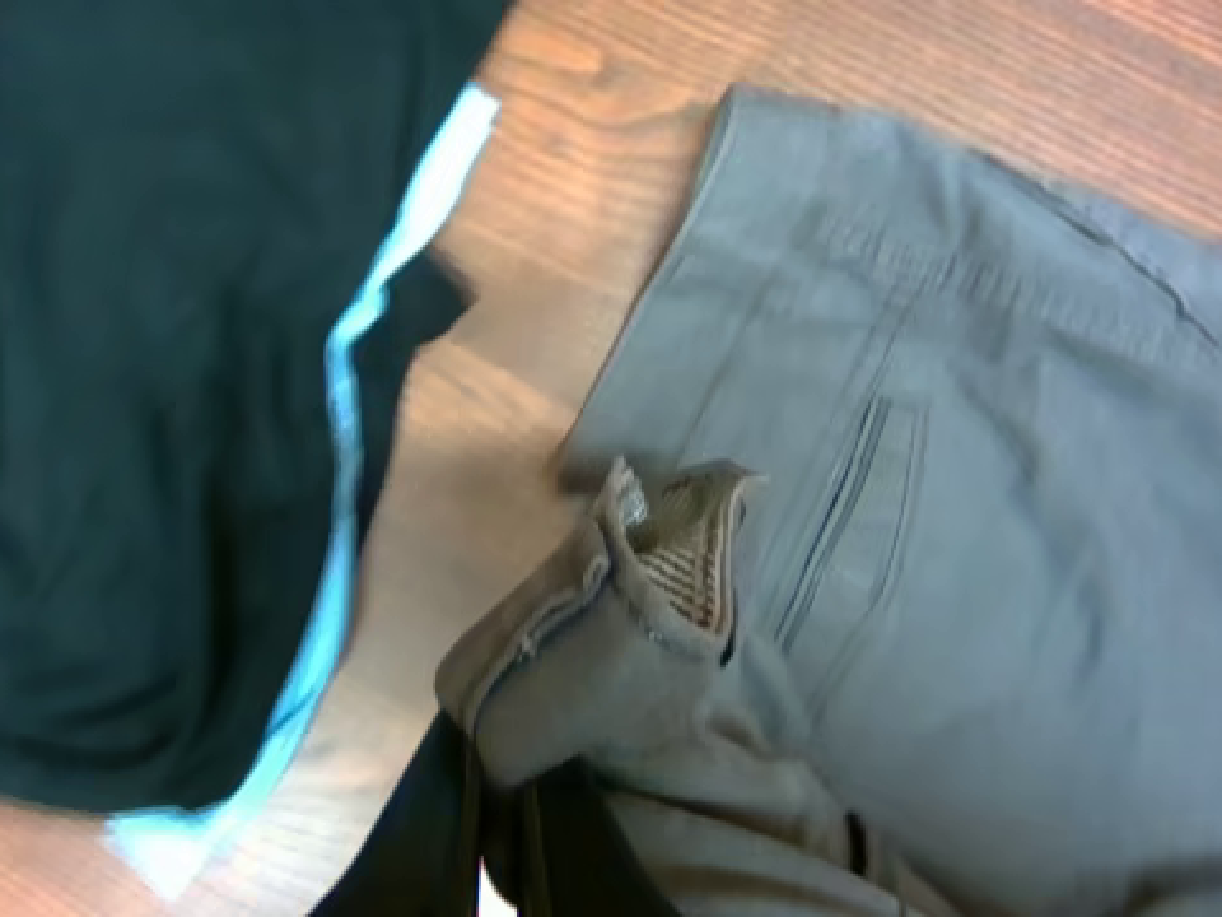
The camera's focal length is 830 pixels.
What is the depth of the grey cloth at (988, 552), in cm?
30.5
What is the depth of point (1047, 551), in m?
0.302
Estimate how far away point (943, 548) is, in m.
0.304
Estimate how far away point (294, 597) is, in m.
0.303
